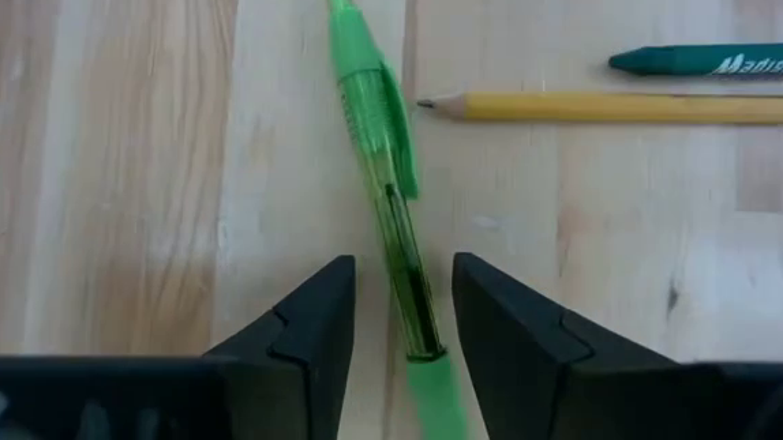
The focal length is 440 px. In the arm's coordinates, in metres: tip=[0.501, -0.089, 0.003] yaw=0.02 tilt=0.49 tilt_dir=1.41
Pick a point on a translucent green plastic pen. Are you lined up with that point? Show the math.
Translucent green plastic pen: at (383, 169)
Where the gripper would land: (406, 276)
Offset right in the image ≈ -0.006 m
Offset up in the image ≈ 0.025 m
Image right, in the arm's axes = (cos(yaw), sin(yaw)) = (cos(0.02), sin(0.02)) = (1.000, 0.020)
Image up, in the arm's axes = (-sin(yaw), cos(yaw)) = (-0.020, 1.000)
Move = offset right * image right + offset up * image up = -0.006 * (1.000, 0.020) + 0.025 * (-0.020, 1.000) = (-0.007, 0.025) m
New position = tip + move = (0.501, -0.089) + (-0.007, 0.025) = (0.494, -0.064) m
Length of the move = sqrt((-0.007)^2 + 0.025^2) = 0.026 m
Lined up (within 0.02 m)? 0.026 >= 0.02, so no
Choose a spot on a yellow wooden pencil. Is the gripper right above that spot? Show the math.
Yellow wooden pencil: at (609, 109)
Where the gripper would land: (406, 276)
Offset right in the image ≈ 0.054 m
Offset up in the image ≈ 0.043 m
Image right, in the arm's axes = (cos(yaw), sin(yaw)) = (cos(0.02), sin(0.02)) = (1.000, 0.020)
Image up, in the arm's axes = (-sin(yaw), cos(yaw)) = (-0.020, 1.000)
Move = offset right * image right + offset up * image up = 0.054 * (1.000, 0.020) + 0.043 * (-0.020, 1.000) = (0.053, 0.044) m
New position = tip + move = (0.501, -0.089) + (0.053, 0.044) = (0.554, -0.045) m
Length of the move = sqrt(0.053^2 + 0.044^2) = 0.069 m
Lined up (within 0.02 m)? 0.069 >= 0.02, so no
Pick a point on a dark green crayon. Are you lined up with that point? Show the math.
Dark green crayon: at (705, 59)
Where the gripper would land: (406, 276)
Offset right in the image ≈ 0.079 m
Offset up in the image ≈ 0.056 m
Image right, in the arm's axes = (cos(yaw), sin(yaw)) = (cos(0.02), sin(0.02)) = (1.000, 0.020)
Image up, in the arm's axes = (-sin(yaw), cos(yaw)) = (-0.020, 1.000)
Move = offset right * image right + offset up * image up = 0.079 * (1.000, 0.020) + 0.056 * (-0.020, 1.000) = (0.078, 0.058) m
New position = tip + move = (0.501, -0.089) + (0.078, 0.058) = (0.579, -0.031) m
Length of the move = sqrt(0.078^2 + 0.058^2) = 0.097 m
Lined up (within 0.02 m)? 0.097 >= 0.02, so no
